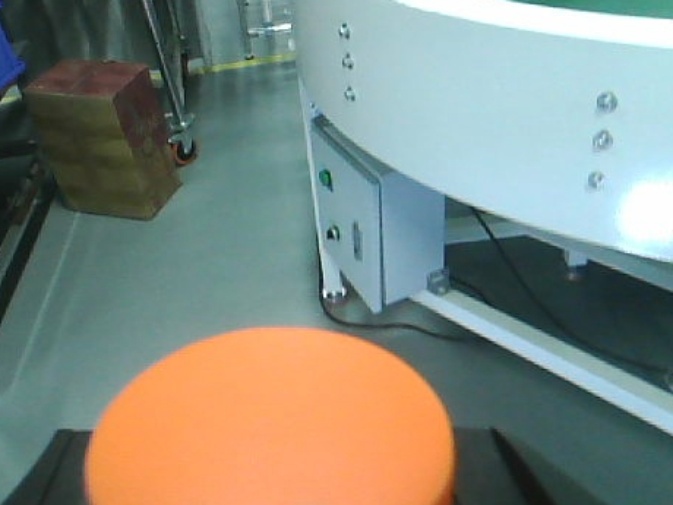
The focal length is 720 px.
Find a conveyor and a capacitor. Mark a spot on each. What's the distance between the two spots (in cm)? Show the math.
Conveyor: pixel (518, 91), depth ≈ 74.5 cm
Capacitor: pixel (271, 472), depth ≈ 8.0 cm
Gap across the image ≈ 32.8 cm
Depth gap = 74.5 − 8.0 = 66.5 cm
Straight-line distance = √(gap across the image² + depth gap²) = √(32.8² + 66.5²) = 74.1 cm
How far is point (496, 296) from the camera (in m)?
1.614
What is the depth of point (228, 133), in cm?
238.7
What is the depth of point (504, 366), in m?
1.476
